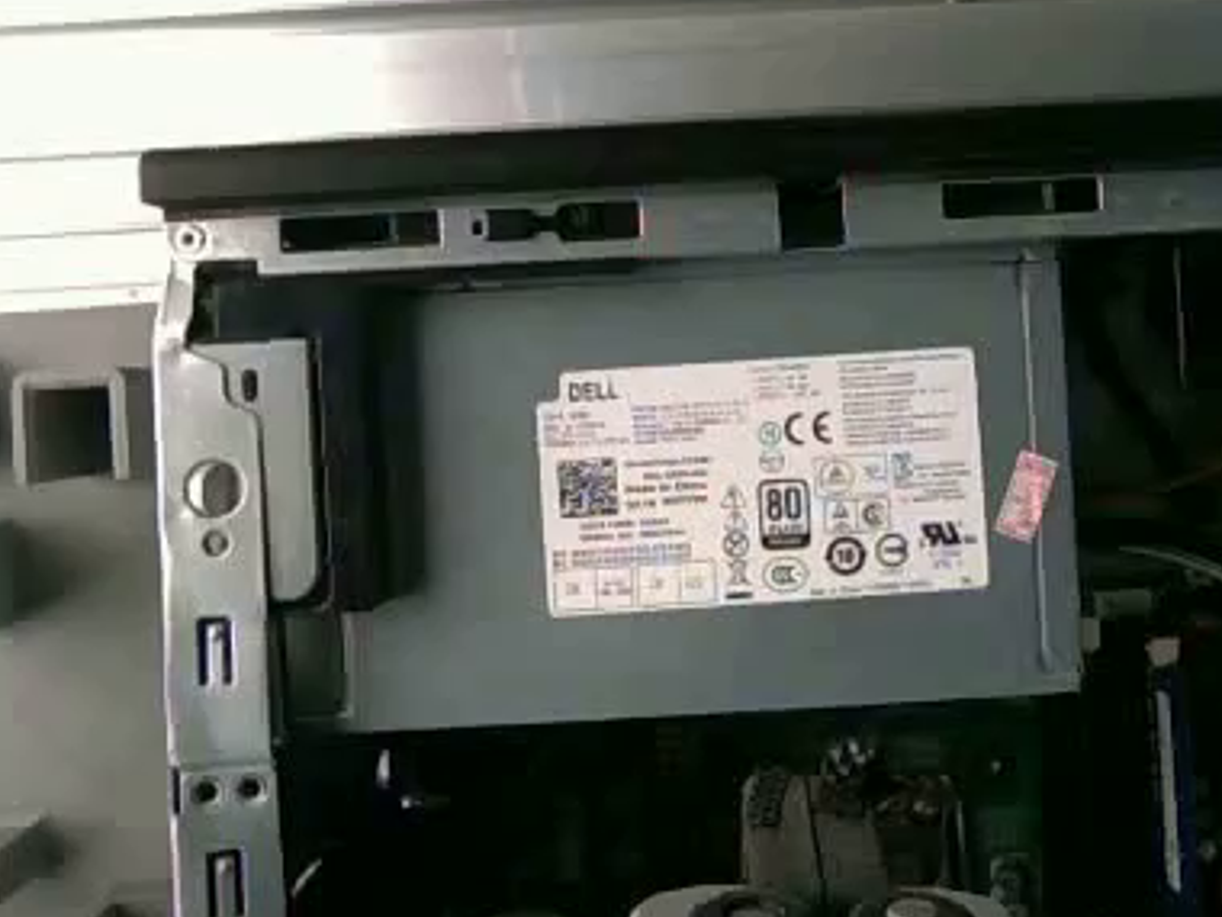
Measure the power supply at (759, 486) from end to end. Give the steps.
Actual size ≈ 10.6 cm
Edge pixels: (402, 505), (1012, 474)
Size in pixels = √((1012 − 402)² + (505 − 474)²) = 611 px
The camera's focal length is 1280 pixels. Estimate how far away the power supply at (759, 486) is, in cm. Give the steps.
Distance from the camera = focal length × actual size ÷ size in pixels = 1280 × 10.6 ÷ 611 = 22.2 cm
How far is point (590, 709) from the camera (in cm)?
22.2
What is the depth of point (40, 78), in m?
0.38
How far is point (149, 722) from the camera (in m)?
0.37
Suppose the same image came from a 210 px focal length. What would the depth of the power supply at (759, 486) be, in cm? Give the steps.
Distance from the camera = focal length × actual size ÷ size in pixels = 210 × 10.6 ÷ 611 = 3.6 cm
